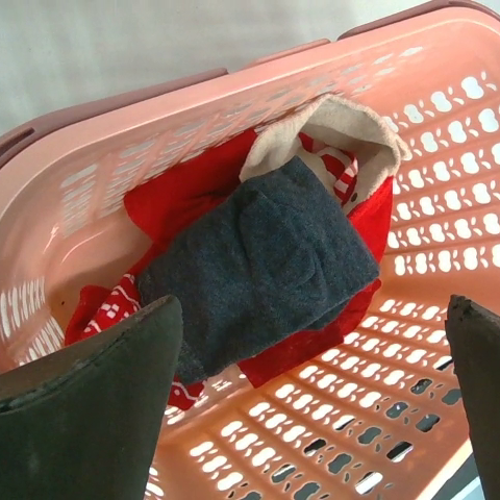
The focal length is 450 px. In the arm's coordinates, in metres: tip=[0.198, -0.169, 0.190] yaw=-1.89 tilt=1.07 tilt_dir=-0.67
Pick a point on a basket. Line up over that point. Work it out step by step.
Basket: pixel (350, 429)
Where the gripper would land: (214, 299)
Gap right in the picture ≈ 0.074 m
Gap up in the picture ≈ -0.074 m
Picture right, in the arm's axes = (cos(yaw), sin(yaw)) = (cos(-1.89), sin(-1.89)) = (-0.314, -0.949)
Picture up, in the arm's axes = (-sin(yaw), cos(yaw)) = (0.949, -0.314)
Move = gap right * picture right + gap up * picture up = 0.074 * (-0.314, -0.949) + (-0.074) * (0.949, -0.314) = (-0.093, -0.047) m
Target = tip + move = (0.198, -0.169) + (-0.093, -0.047) = (0.105, -0.216) m
Distance to move = sqrt((-0.093)^2 + (-0.047)^2) = 0.104 m
Lined up already (within 0.02 m)? 0.104 >= 0.02, so no
